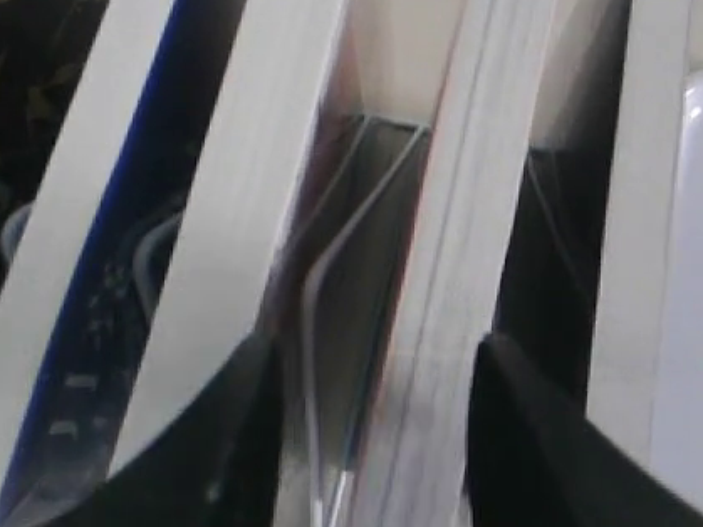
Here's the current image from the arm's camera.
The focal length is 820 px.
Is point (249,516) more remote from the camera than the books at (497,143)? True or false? false
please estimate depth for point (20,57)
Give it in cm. 19.2 cm
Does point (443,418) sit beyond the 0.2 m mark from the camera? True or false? false
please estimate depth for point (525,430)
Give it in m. 0.092 m
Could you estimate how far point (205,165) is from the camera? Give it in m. 0.141 m
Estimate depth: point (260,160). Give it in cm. 14.0 cm
